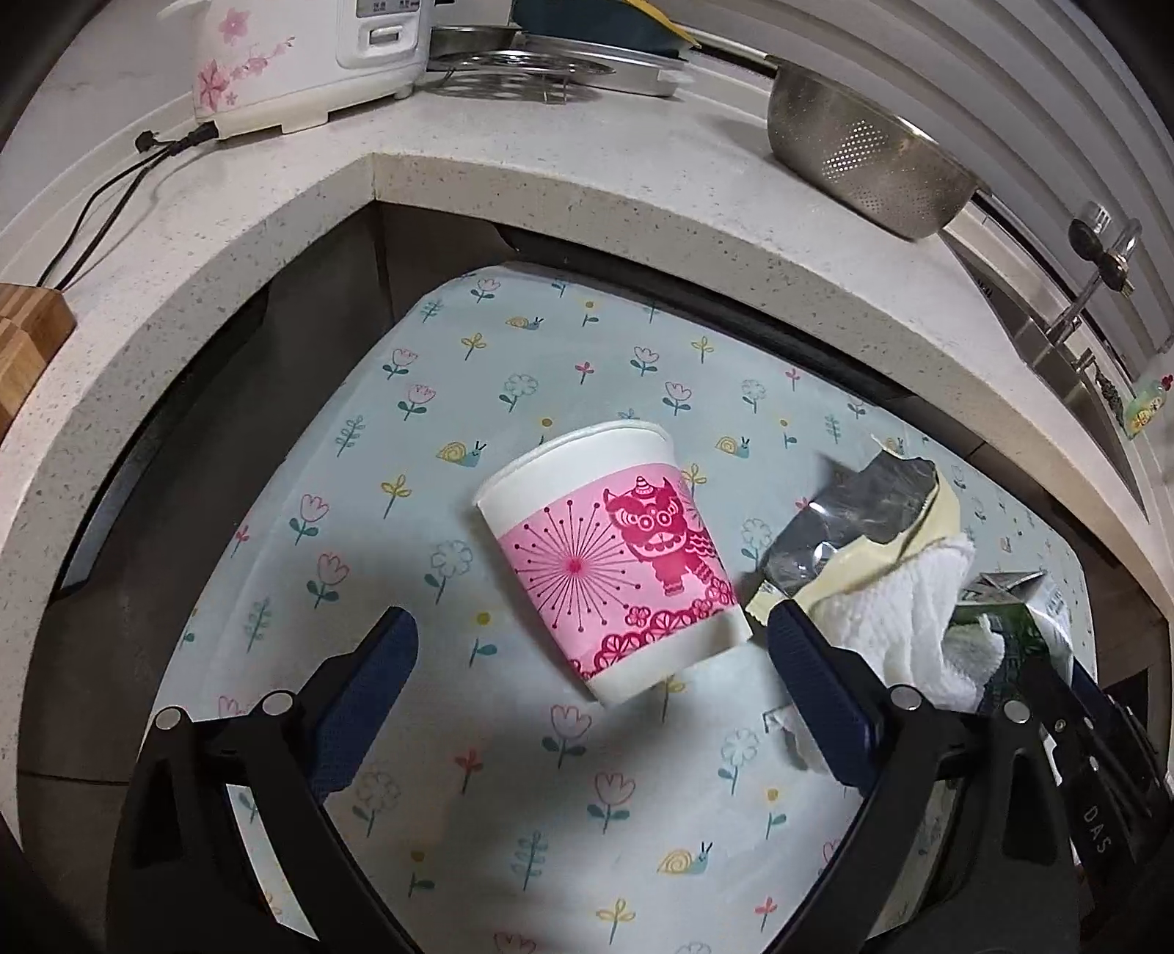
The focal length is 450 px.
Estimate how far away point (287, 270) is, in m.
0.202
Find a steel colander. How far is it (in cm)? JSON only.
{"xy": [850, 147], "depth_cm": 27.1}
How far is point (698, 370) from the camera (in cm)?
25.2
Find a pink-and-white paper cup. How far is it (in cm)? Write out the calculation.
Location: (596, 525)
Edge pixels: (556, 438), (673, 672)
Apparent span = sqrt((673 - 556)^2 + (672 - 438)^2) = 262 px
Real span ≈ 8.3 cm
Distance = focal length * real span / apparent span = 450 * 8.3 / 262 = 14.3 cm
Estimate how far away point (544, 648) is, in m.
0.159
